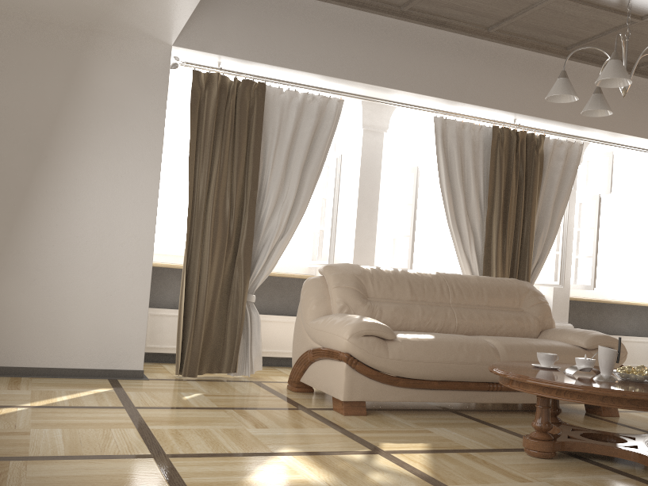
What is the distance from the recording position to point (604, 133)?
643 cm

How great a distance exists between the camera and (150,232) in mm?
4789

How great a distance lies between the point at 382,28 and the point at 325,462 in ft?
12.0

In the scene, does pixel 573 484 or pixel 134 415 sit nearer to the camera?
pixel 573 484

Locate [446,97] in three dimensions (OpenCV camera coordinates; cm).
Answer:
(99, -117, 570)

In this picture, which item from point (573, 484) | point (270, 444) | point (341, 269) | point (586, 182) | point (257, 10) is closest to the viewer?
point (573, 484)

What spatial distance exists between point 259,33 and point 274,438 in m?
3.06

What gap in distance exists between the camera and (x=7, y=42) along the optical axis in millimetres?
4481

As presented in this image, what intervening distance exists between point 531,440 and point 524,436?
8 cm

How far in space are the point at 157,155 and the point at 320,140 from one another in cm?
131

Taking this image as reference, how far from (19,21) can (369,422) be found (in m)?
3.33

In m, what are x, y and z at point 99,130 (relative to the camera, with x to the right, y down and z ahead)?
(-1.49, -0.75, 4.68)

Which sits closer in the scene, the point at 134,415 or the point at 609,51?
the point at 134,415

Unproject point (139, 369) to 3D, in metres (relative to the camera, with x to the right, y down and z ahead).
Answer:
(-1.25, 0.86, 4.74)

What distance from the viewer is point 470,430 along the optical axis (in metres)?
3.89

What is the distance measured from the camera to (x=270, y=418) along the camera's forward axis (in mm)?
3771

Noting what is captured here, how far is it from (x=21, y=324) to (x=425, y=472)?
2.86 metres

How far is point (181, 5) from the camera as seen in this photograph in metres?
4.12

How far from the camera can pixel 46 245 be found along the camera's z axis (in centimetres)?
454

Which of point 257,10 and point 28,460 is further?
point 257,10

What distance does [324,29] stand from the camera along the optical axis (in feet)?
17.4

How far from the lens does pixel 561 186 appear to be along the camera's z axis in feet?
20.9

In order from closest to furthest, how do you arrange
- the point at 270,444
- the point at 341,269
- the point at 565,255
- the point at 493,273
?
the point at 270,444
the point at 341,269
the point at 493,273
the point at 565,255
